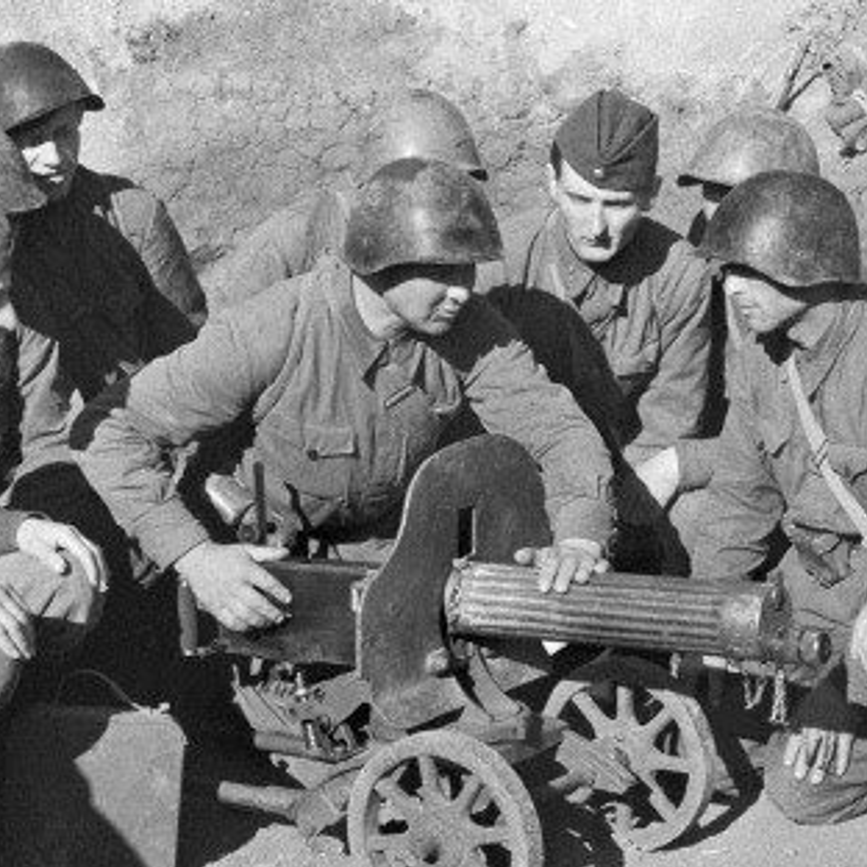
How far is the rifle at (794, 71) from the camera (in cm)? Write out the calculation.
Edges: (806, 40), (778, 111)
Actual size ≈ 33.6 cm
Size in the image = sqrt((806 - 778)^2 + (111 - 40)^2) = 76 px
Focal length ≈ 1980 px
Distance from the camera = focal length * actual size / size in the image = 1980 * 33.6 / 76 = 875.4 cm
